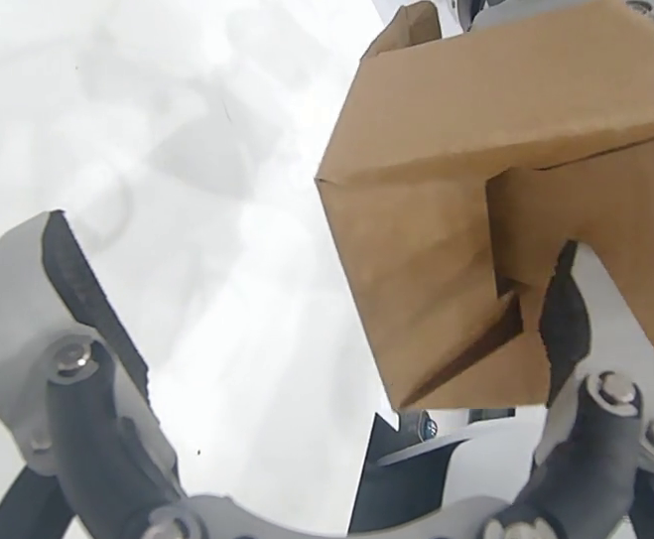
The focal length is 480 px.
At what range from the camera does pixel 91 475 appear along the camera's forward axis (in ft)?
0.23

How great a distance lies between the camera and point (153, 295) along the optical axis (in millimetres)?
297

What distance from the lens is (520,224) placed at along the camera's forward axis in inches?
4.43

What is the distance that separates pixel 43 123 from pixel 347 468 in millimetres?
356

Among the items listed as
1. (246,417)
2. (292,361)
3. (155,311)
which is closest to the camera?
(155,311)

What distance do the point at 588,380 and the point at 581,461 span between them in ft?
0.06

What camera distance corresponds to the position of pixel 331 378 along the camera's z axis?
1.419ft

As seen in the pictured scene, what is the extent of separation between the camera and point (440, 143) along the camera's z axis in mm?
96

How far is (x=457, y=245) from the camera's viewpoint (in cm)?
11.5

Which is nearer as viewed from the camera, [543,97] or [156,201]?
[543,97]

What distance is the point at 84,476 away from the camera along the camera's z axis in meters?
0.07

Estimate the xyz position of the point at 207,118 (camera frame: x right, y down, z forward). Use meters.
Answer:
(-0.089, -0.112, 0.348)

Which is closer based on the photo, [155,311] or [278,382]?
[155,311]

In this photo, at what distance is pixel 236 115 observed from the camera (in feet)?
1.22

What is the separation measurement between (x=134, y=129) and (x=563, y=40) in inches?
10.32

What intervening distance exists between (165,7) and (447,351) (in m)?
0.32

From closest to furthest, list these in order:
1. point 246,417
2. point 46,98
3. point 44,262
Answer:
point 44,262, point 46,98, point 246,417

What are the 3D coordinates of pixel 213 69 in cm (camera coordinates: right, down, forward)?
(-8.8, -15.4, 35.7)

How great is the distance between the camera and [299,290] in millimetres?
411

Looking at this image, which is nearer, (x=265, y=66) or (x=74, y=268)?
(x=74, y=268)

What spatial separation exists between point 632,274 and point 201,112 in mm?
311

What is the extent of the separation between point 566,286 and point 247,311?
0.922 ft

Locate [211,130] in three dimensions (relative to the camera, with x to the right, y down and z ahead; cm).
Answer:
(-8.6, -10.3, 35.0)
